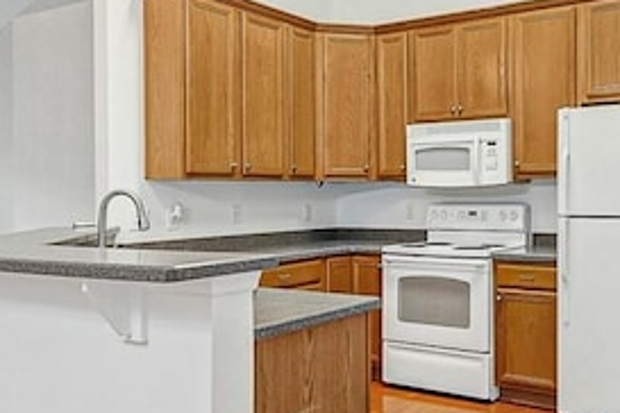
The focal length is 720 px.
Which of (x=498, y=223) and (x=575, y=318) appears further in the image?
(x=498, y=223)

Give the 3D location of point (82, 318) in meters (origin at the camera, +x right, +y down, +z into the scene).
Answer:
(-0.60, 0.30, 2.07)

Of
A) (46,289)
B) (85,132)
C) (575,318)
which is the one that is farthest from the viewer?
(85,132)

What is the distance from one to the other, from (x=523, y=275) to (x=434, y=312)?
2.00 feet

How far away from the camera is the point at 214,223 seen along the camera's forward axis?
4.69 m

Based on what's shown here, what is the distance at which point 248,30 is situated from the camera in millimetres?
4447

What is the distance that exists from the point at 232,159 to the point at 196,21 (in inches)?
31.8

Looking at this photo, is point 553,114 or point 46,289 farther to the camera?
point 553,114

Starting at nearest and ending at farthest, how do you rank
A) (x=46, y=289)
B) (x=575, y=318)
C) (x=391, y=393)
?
(x=46, y=289) < (x=575, y=318) < (x=391, y=393)

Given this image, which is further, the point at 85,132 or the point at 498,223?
the point at 85,132

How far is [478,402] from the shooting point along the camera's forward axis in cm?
408

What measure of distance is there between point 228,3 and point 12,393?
267cm

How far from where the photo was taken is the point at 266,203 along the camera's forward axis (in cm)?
507

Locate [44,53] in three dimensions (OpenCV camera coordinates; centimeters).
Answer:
(-238, -141, 707)

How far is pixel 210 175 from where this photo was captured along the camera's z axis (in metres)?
4.22

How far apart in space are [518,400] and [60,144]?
15.5 ft

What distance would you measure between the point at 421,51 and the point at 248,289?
3.31 m

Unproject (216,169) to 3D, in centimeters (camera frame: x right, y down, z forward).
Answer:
(-51, -22, 425)

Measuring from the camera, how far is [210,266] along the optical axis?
166 cm

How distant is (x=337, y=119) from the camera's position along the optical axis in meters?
4.99

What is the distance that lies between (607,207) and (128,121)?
2.62 metres

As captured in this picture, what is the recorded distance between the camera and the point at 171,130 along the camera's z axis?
408cm

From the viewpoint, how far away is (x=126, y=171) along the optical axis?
4129 millimetres
